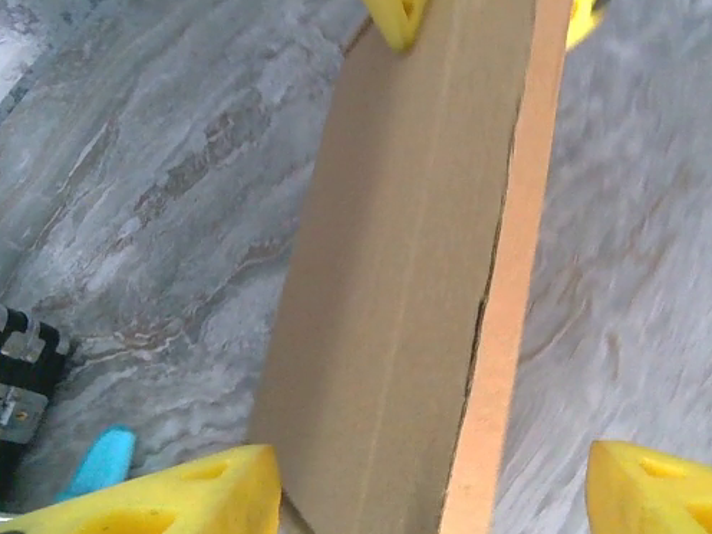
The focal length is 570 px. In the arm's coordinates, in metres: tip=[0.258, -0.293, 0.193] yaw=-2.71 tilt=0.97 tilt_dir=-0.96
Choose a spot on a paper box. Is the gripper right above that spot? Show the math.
Paper box: at (415, 276)
Going straight down, the gripper lands at: (453, 489)
Offset right in the image: about -0.010 m
Offset up in the image: about 0.052 m
Image right, in the arm's axes = (cos(yaw), sin(yaw)) = (cos(-2.71), sin(-2.71)) = (-0.908, -0.418)
Image up, in the arm's axes = (-sin(yaw), cos(yaw)) = (0.418, -0.908)
Move = offset right * image right + offset up * image up = -0.010 * (-0.908, -0.418) + 0.052 * (0.418, -0.908) = (0.031, -0.043) m
Target = tip + move = (0.258, -0.293) + (0.031, -0.043) = (0.289, -0.336) m
Length of the move = sqrt(0.031^2 + (-0.043)^2) = 0.053 m
Lined up (within 0.02 m)? 0.053 >= 0.02, so no
